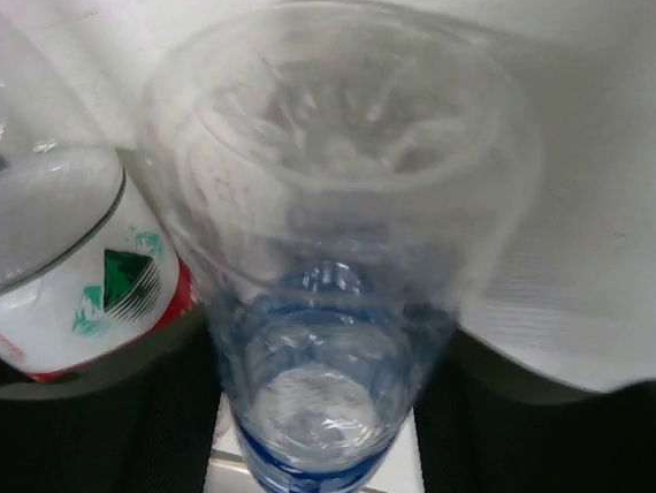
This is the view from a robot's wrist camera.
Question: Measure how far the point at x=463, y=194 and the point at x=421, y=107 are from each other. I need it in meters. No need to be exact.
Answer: 0.03 m

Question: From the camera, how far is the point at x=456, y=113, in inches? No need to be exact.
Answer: 4 in

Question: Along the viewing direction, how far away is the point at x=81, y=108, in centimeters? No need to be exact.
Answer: 14 cm

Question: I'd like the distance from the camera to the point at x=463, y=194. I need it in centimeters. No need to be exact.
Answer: 11 cm

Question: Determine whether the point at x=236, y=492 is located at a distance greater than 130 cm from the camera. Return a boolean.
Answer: false

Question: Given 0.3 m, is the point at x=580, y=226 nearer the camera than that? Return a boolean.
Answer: true

